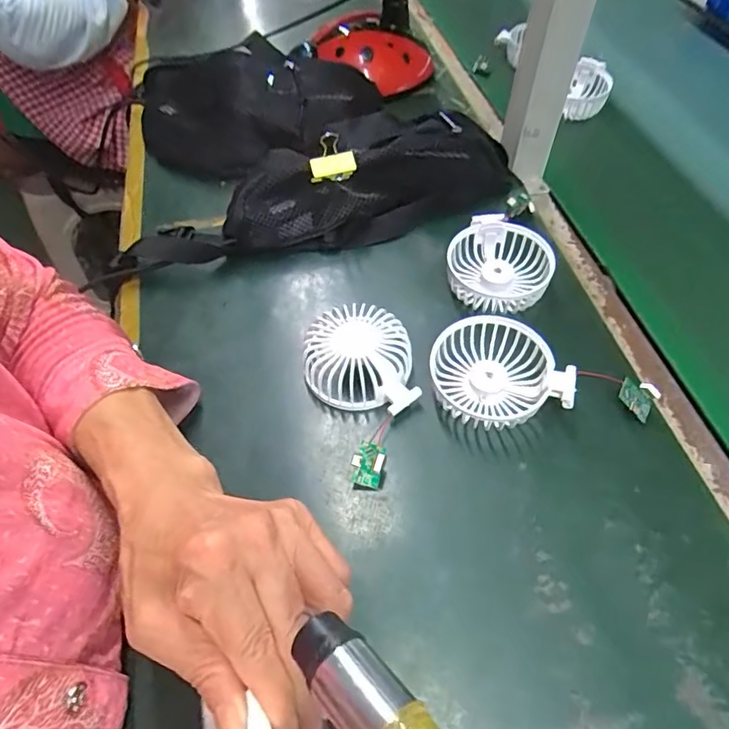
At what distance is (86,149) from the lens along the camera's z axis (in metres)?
0.889

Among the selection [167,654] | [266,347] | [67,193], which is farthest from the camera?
[67,193]

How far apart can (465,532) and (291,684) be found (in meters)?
0.167

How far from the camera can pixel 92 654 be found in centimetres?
27.0

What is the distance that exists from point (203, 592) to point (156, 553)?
3.3 cm

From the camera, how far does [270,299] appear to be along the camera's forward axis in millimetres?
480

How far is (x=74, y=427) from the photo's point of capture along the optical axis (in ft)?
1.005

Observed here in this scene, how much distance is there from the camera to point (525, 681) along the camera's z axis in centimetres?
30.4

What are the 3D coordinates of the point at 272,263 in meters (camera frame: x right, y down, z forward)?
(-0.088, -0.097, 0.502)

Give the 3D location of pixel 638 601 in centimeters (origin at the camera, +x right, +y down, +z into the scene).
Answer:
(16.8, 14.6, 32.2)

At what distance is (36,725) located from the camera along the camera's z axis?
0.227m

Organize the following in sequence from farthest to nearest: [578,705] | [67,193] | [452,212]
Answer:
[67,193] > [452,212] > [578,705]

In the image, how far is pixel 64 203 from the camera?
1054 mm

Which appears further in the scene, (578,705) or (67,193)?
(67,193)

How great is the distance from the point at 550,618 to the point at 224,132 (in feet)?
1.763

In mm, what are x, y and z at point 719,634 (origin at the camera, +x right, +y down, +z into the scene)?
(209, 159, 309)

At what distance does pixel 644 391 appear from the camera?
0.382 metres

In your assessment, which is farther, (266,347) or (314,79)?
(314,79)

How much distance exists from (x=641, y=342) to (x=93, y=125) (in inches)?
34.77

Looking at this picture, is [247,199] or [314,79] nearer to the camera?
[247,199]

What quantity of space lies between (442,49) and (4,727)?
817 mm

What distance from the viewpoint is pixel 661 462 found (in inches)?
14.61

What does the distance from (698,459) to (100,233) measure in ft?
3.617
